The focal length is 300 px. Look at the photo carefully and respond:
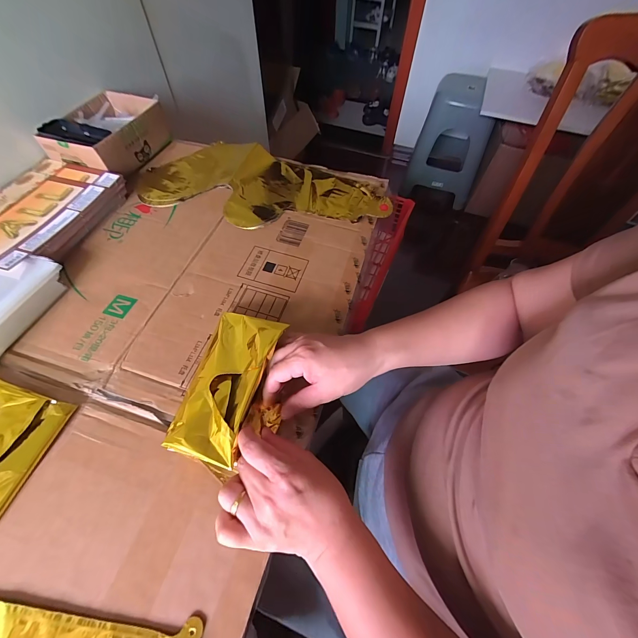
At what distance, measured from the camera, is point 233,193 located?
0.531 metres

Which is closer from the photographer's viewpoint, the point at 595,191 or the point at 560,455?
the point at 560,455

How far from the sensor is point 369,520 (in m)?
0.399

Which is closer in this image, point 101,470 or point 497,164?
point 101,470

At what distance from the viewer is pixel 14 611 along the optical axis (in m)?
0.246

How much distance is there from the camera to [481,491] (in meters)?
0.216

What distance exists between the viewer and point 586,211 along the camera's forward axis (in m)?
0.825

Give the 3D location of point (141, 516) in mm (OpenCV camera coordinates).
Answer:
(-169, 188, 285)

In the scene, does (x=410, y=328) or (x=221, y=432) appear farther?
(x=410, y=328)

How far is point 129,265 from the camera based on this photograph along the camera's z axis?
44.3cm

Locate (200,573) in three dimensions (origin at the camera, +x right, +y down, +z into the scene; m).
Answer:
(-0.104, 0.224, 0.263)

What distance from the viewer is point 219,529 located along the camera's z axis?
23.9 cm

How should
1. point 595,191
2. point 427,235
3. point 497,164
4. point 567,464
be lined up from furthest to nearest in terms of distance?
point 427,235
point 497,164
point 595,191
point 567,464

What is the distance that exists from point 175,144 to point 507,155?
5.713 ft

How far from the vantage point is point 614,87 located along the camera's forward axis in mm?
1556

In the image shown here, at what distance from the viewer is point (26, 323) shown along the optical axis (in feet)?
1.270

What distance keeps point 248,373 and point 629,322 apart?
30.1 centimetres

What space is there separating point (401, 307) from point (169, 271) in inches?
56.99

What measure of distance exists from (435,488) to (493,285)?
234 millimetres

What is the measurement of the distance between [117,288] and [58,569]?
0.313 m

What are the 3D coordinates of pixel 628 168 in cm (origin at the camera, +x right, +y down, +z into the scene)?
(76.5, -37.1, 73.7)

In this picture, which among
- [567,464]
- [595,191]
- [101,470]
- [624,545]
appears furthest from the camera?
[595,191]

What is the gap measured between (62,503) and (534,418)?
0.415 metres
